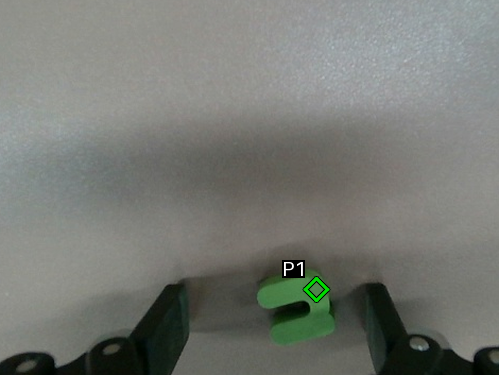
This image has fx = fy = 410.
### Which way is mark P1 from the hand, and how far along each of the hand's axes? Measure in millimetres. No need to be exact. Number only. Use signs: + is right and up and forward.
(16, 14, -21)

